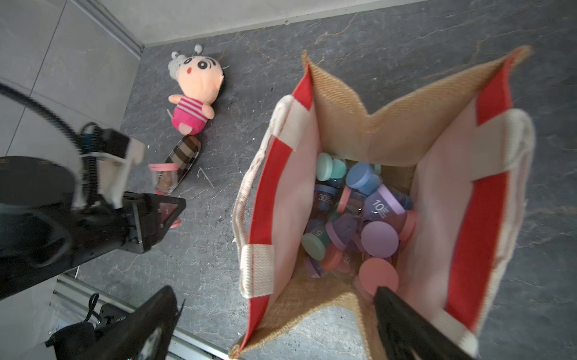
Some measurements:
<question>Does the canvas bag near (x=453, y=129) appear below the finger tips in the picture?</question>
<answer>No.</answer>
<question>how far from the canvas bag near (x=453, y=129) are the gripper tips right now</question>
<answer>208mm.</answer>
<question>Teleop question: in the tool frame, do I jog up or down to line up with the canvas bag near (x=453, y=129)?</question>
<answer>Up.</answer>
